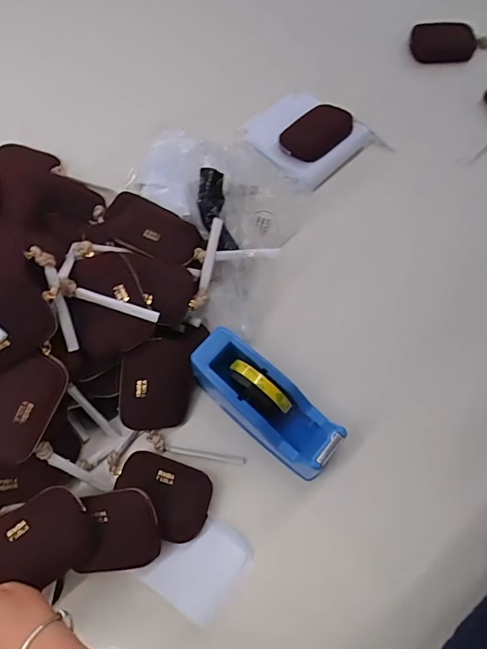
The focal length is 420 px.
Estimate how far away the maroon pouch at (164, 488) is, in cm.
49.5
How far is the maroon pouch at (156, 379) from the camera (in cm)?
52.9
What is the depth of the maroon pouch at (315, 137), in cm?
67.8
